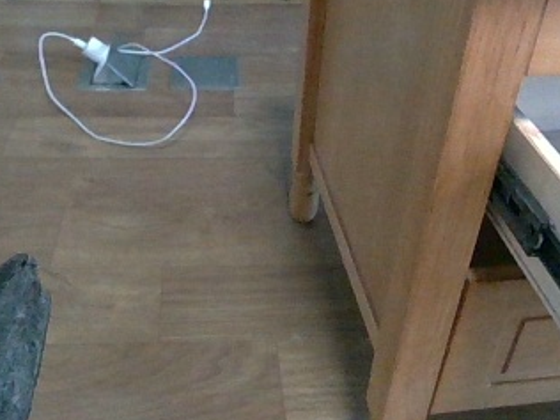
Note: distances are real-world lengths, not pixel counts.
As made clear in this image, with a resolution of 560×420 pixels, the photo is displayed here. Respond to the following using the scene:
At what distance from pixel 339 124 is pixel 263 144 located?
0.409 metres

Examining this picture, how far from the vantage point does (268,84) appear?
125.5 centimetres

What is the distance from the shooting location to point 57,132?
1.107 meters

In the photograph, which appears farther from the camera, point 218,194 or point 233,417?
point 218,194

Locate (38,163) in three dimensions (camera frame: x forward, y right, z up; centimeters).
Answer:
(103.5, -35.8, 6.9)

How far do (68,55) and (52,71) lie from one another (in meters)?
0.069

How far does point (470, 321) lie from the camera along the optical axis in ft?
1.685

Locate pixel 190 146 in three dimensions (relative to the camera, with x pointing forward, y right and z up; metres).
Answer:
(1.092, -0.139, 0.100)

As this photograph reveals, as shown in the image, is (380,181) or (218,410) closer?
(380,181)

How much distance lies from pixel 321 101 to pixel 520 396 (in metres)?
0.367

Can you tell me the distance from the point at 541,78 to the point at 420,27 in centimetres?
8.4

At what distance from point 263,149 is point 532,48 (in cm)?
73.9

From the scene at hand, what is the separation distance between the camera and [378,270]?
0.599 m

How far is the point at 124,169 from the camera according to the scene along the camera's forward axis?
103.8cm

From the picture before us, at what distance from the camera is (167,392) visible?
0.737 m

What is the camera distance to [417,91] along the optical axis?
453 mm

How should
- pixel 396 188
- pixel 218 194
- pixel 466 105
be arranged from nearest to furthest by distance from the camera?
pixel 466 105, pixel 396 188, pixel 218 194

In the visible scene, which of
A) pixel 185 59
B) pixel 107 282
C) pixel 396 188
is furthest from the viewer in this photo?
pixel 185 59

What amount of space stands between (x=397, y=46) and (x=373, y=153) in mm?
114

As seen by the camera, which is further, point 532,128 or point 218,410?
point 218,410

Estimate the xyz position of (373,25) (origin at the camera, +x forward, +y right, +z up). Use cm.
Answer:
(54.2, 7.2, 14.3)

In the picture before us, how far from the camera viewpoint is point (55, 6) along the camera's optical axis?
1.504 m

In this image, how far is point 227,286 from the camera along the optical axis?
860 mm
